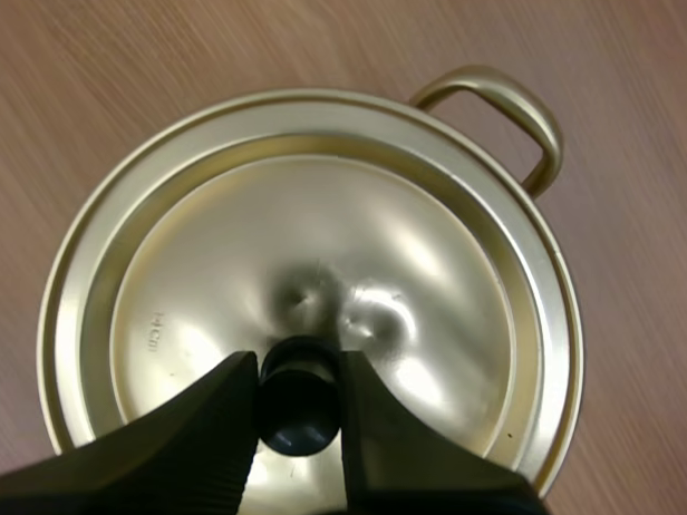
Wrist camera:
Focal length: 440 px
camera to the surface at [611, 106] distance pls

Its depth is about 22.8cm.

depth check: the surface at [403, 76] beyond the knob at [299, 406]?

yes

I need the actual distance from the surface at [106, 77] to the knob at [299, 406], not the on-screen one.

roughly 18.3cm

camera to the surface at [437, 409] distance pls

Around 14.7cm.

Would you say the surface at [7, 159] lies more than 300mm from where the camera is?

no

